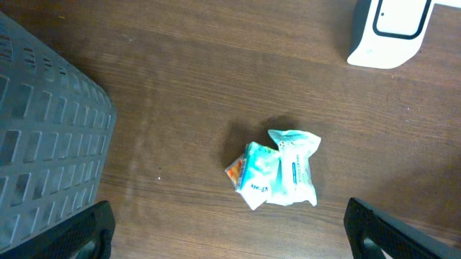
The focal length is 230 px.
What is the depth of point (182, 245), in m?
0.377
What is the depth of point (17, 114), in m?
0.182
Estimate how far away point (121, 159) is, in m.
0.384
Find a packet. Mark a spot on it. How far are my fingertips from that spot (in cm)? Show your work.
Where the fingertips would meet: pixel (228, 212), depth ≈ 9.5 cm
Packet: pixel (293, 190), depth ≈ 34.2 cm
Forward = object depth − fingertip depth = 34.2 − 9.5 = 24.7 cm
Right of the fingertips ≈ 9.3 cm
Down from the fingertips ≈ 5.5 cm
Straight-line distance = √(forward² + right² + down²) = √(24.7² + 9.3² + 5.5²) = 27.0 cm
